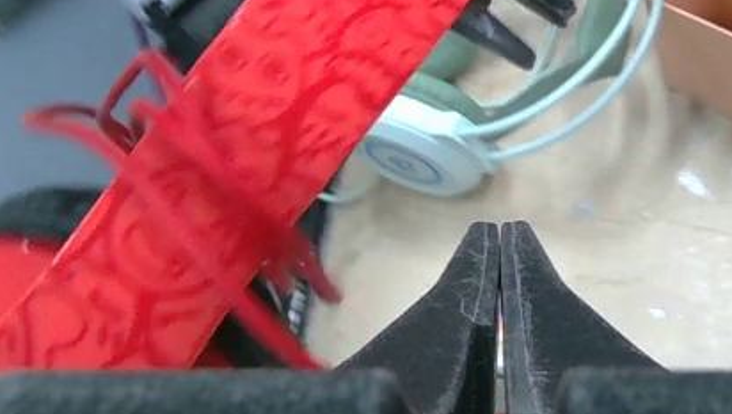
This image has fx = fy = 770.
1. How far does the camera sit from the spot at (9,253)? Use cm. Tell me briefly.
The estimated depth of the spot at (9,253) from the camera is 15.9 centimetres.
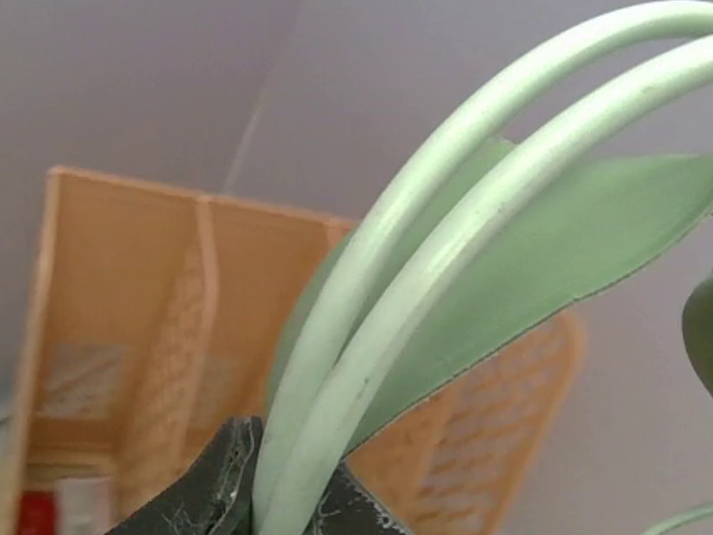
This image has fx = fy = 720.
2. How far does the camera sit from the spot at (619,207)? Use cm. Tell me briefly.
The estimated depth of the spot at (619,207) from the camera is 10.6 centimetres.
